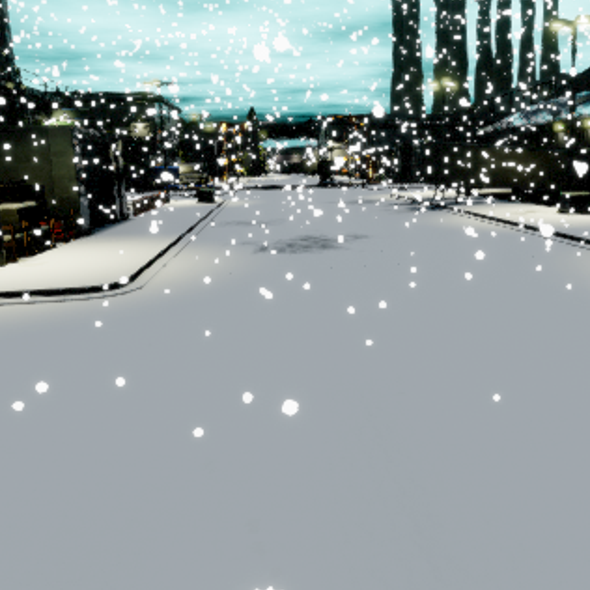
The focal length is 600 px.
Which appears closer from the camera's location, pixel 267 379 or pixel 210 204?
pixel 267 379

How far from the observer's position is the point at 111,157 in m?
34.7

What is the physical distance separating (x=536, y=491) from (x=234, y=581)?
2.95 metres

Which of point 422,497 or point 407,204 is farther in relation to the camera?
point 407,204

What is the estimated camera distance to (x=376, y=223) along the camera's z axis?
31.7 m

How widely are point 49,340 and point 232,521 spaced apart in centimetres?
790

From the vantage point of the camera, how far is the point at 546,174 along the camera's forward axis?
38067 mm

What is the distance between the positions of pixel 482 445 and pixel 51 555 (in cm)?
441

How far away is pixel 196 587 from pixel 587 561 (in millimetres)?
3116

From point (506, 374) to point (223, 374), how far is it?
443 cm

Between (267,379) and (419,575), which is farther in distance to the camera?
(267,379)

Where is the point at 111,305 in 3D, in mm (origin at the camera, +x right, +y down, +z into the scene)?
(-4331, 218, 15242)

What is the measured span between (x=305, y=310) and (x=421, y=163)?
2694cm

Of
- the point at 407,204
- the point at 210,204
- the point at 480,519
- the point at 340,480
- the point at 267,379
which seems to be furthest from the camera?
the point at 210,204

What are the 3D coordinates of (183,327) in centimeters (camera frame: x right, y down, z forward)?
(-218, 65, 1272)

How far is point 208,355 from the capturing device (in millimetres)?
10741

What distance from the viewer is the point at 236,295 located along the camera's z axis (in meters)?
15.5

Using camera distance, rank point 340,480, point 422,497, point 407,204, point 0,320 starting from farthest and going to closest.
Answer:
point 407,204
point 0,320
point 340,480
point 422,497

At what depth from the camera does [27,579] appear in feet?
17.2

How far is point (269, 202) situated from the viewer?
172ft

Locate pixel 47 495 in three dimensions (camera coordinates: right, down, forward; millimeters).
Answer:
(-2440, 2018, 6521)

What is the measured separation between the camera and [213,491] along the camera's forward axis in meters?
6.29

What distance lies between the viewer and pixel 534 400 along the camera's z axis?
25.6ft
